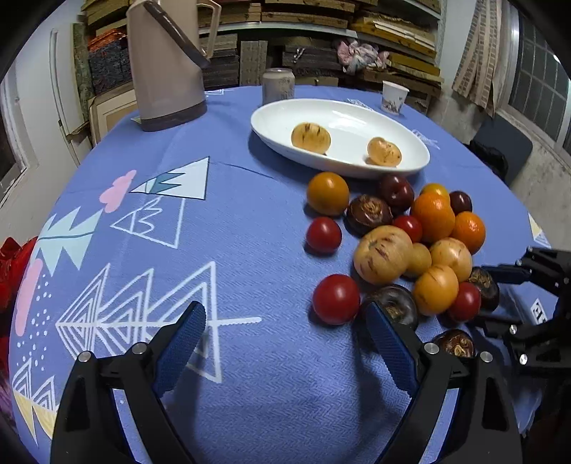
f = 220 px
> Stretching a string straight from the camera to each, which of the paper cup or the red tomato seen at <336, 299> needs more string?
the paper cup
> For a time-of-flight sensor at the lens, would the paper cup or the red tomato seen at <336, 299> return its echo later? Answer the red tomato seen at <336, 299> or the paper cup.
the paper cup
